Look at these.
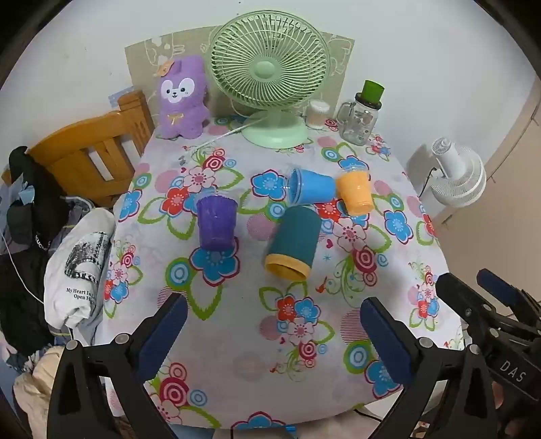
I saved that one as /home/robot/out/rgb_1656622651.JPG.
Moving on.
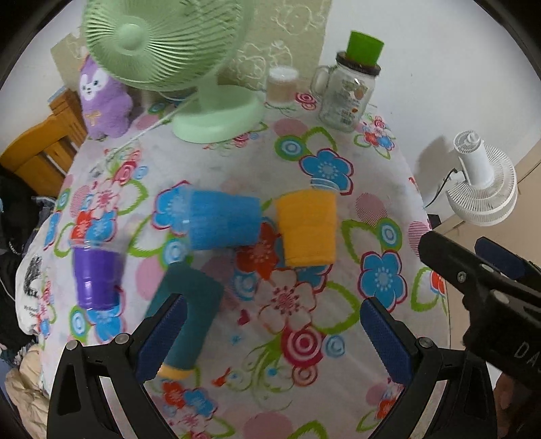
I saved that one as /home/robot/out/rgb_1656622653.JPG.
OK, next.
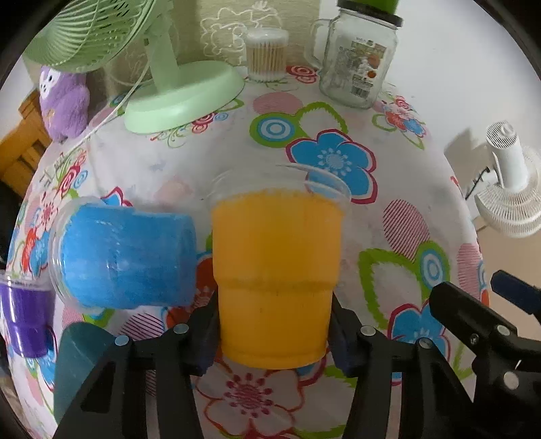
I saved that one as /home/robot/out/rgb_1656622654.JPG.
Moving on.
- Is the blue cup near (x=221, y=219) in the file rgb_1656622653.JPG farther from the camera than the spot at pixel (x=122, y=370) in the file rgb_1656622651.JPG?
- Yes.
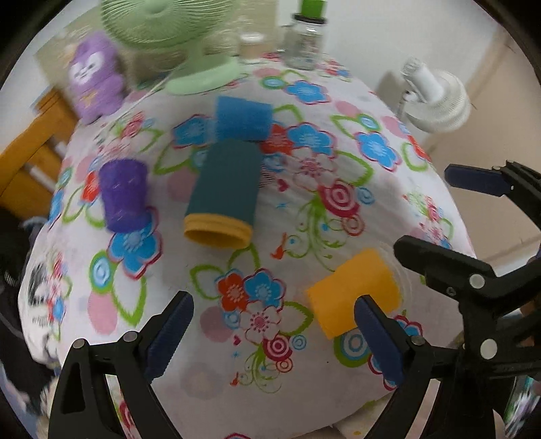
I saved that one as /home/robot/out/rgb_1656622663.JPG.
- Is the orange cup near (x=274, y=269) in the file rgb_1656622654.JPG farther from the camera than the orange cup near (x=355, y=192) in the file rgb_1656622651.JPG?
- No.
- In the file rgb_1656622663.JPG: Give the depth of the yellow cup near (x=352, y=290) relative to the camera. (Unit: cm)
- About 15.7 cm.
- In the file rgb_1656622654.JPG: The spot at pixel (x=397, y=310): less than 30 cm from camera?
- Yes.
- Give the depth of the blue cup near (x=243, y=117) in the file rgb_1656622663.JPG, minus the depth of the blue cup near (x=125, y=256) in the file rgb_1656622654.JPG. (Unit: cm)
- 13.7 cm.
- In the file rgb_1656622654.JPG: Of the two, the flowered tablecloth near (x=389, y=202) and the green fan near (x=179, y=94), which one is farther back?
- The green fan.
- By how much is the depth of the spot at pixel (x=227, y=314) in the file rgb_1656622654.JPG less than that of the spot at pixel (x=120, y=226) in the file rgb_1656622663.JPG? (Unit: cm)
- 10.2 cm.
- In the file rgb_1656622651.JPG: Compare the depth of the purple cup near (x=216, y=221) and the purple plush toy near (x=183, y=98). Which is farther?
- The purple plush toy.
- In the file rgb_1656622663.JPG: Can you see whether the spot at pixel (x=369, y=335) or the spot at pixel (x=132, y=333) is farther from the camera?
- The spot at pixel (x=369, y=335).
